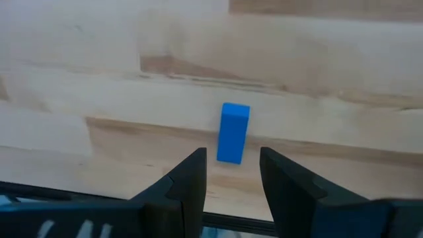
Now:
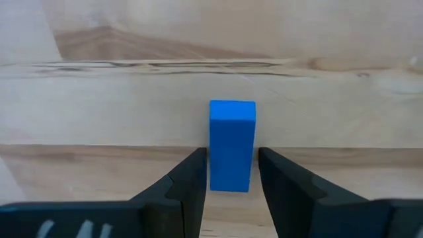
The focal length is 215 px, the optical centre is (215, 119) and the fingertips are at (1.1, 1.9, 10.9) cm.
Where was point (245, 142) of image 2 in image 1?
[241, 130]
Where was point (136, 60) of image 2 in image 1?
[183, 75]
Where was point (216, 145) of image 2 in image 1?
[223, 130]
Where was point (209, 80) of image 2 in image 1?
[224, 92]
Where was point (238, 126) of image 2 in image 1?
[238, 120]
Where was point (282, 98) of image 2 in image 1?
[266, 106]
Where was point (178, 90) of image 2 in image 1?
[205, 95]
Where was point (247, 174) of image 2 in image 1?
[240, 151]
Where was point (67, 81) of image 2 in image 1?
[140, 83]
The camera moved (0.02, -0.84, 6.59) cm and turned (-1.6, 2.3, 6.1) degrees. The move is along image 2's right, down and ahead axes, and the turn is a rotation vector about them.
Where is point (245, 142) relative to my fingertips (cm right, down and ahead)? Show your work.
In image 1: (241, 130)
Lens distortion: small
With the camera's turn undone = (241, 130) rotated by (1.6, -2.3, -6.1) degrees = (233, 122)
Disparity in y = 122 - 142 = -20 px
Pixels from centre = 122 - 119 = 3 px
Depth = (focal length * move down - pixels from centre * move ahead) / disparity = (215 * (-0.84) - 3 * 6.59) / (-20) = (-180.6 - 19.77) / (-20) = -200.37 / (-20) = 10.0 cm
Right of the camera = (x - centre x) * depth / focal length = (245 - 215) * 10.0 / 215 = 1.4 cm
Down from the camera = (y - centre y) * depth / focal length = (142 - 119) * 10.0 / 215 = 1.1 cm
From the fingertips = (right, down, depth) - fingertips = (1.4, 1.1, 10.0) - (1.1, 1.9, 10.9) = (0.3, -0.8, -0.9) cm
Would the fingertips close on that exact spot? yes
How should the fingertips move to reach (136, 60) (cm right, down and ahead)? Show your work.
In image 1: (183, 75)
Lens distortion: small
With the camera's turn undone = (183, 75) rotated by (1.6, -2.3, -6.1) degrees = (169, 73)
Disparity in x = 169 - 136 = 33 px
Pixels from centre = 169 - 215 = -46 px
Depth = (focal length * move right - pixels from centre * move ahead) / disparity = (215 * 0.02 - (-46) * 6.59) / 33 = (4.3 - (-303.14)) / 33 = 307.44 / 33 = 9.3 cm
Right of the camera = (x - centre x) * depth / focal length = (136 - 215) * 9.3 / 215 = -3.4 cm
Down from the camera = (y - centre y) * depth / focal length = (60 - 119) * 9.3 / 215 = -2.6 cm
From the fingertips = (right, down, depth) - fingertips = (-3.4, -2.6, 9.3) - (1.1, 1.9, 10.9) = (-4.5, -4.5, -1.6) cm
Would the fingertips close on that exact spot? no
